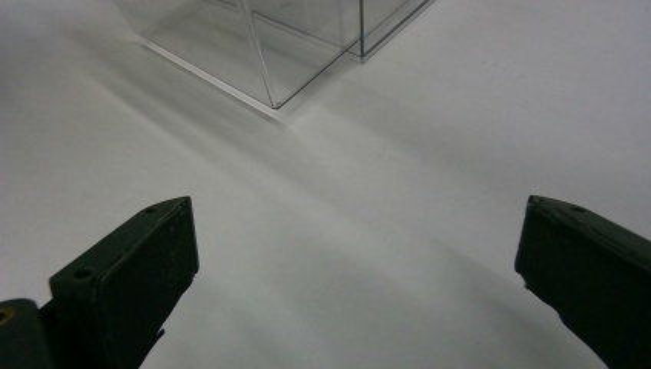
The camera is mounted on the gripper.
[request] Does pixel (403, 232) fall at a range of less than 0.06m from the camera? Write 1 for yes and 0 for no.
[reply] 0
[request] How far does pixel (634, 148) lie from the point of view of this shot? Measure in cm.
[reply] Its depth is about 13.6cm.
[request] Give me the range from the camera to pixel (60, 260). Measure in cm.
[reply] Around 13.8cm.
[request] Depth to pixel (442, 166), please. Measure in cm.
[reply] Around 14.2cm.
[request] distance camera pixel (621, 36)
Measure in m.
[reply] Roughly 0.176m from the viewpoint.
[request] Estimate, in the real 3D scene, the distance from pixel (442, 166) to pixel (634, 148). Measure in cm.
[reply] Close to 7.7cm.
